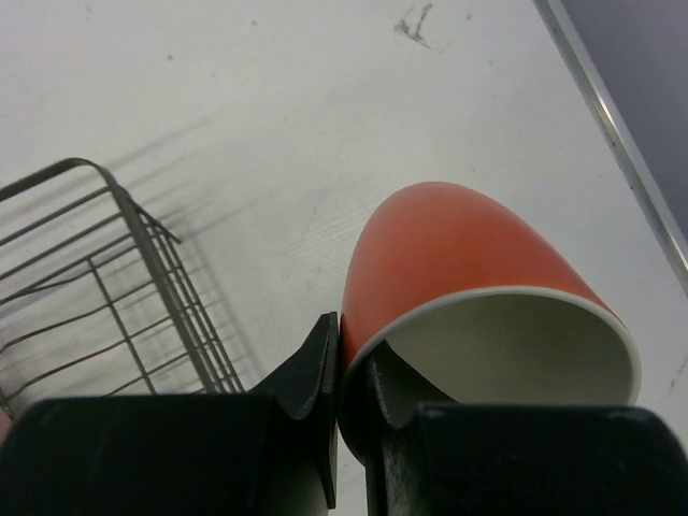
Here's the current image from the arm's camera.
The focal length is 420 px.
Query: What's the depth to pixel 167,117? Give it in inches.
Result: approximately 13.3 in
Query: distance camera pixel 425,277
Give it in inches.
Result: approximately 4.4 in
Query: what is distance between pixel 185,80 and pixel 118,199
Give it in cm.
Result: approximately 16.3 cm
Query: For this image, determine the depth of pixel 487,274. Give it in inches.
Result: approximately 4.2 in
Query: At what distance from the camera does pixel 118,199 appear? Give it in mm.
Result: approximately 222 mm
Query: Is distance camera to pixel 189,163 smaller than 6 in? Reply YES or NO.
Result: NO
